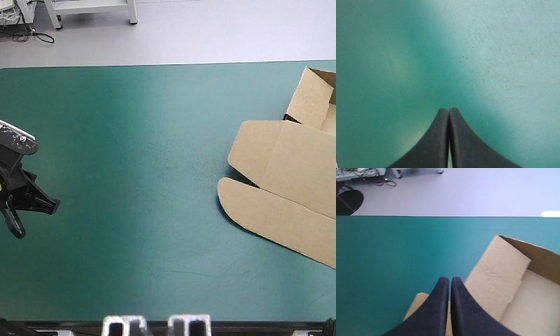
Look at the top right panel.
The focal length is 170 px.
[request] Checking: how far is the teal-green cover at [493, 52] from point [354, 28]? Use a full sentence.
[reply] The 3D distance between the teal-green cover at [493, 52] and point [354, 28] comes to 38.2 cm.
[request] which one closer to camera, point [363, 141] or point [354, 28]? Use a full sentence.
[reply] Checking point [363, 141] against point [354, 28], the one with less depth is point [363, 141].
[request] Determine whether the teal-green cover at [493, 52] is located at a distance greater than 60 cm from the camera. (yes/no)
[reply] No.
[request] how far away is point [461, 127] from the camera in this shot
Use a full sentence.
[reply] From the viewpoint of this photo, point [461, 127] is 9.0 cm away.
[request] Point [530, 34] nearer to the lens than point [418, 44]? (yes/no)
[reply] Yes.
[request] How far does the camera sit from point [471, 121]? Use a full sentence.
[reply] Looking through the camera, point [471, 121] is about 34.6 cm away.
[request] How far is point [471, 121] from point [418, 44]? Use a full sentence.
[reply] The segment joining point [471, 121] and point [418, 44] has a length of 21.6 cm.
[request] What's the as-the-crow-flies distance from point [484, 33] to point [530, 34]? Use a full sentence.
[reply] The 3D distance between point [484, 33] and point [530, 34] comes to 9.0 cm.
